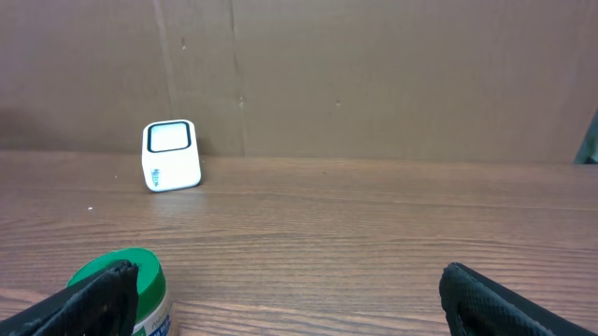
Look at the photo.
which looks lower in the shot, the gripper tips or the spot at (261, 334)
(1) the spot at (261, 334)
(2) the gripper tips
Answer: (1)
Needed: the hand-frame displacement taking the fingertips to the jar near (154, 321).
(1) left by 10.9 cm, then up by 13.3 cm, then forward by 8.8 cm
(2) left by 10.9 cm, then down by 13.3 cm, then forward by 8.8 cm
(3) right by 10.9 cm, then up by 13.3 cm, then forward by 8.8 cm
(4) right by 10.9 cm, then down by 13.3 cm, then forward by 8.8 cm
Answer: (2)
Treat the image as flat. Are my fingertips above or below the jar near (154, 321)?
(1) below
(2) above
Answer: (2)
